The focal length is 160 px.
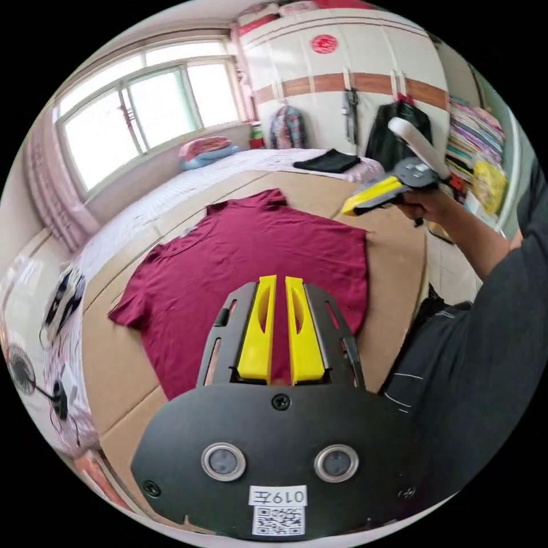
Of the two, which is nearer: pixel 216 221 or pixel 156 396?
pixel 156 396

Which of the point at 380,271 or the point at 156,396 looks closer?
the point at 156,396

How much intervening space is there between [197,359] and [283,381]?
18.0 cm

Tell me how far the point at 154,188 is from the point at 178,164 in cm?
56.3

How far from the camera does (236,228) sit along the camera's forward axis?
1.823ft

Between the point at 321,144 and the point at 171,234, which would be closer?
the point at 171,234

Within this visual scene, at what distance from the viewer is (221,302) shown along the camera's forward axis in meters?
0.365

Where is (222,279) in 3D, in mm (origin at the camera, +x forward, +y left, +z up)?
(407, 141, -5)

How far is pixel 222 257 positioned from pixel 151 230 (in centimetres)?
66.1

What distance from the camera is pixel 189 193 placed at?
111.4 centimetres

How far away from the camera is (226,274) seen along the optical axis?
1.366 ft

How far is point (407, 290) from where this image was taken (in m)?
0.317

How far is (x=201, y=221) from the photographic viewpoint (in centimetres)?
64.6

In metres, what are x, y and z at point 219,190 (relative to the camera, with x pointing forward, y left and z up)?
(0.893, 0.358, 0.548)

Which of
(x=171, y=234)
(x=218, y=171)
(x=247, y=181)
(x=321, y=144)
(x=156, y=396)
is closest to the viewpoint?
(x=156, y=396)

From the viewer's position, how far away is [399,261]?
1.218ft

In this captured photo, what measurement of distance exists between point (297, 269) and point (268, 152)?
79.14 inches

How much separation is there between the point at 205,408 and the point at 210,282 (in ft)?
1.303

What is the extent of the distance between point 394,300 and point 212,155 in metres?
2.663

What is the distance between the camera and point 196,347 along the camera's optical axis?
11.80 inches

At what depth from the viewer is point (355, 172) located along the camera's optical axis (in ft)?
2.872

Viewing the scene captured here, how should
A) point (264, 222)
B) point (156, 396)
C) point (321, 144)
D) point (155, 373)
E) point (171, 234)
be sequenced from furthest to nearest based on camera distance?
point (321, 144)
point (171, 234)
point (264, 222)
point (155, 373)
point (156, 396)

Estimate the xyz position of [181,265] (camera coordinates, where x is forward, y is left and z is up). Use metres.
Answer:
(0.478, 0.312, 0.042)
